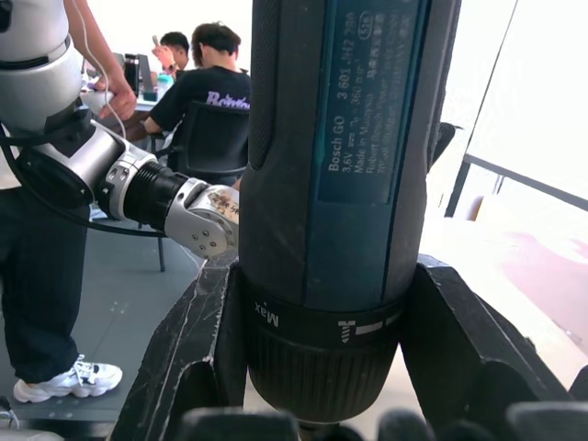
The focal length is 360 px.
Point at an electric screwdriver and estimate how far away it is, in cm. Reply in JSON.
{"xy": [350, 73], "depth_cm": 5.7}
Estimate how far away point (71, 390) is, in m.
0.968
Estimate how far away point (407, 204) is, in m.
0.065
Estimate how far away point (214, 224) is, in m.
0.276
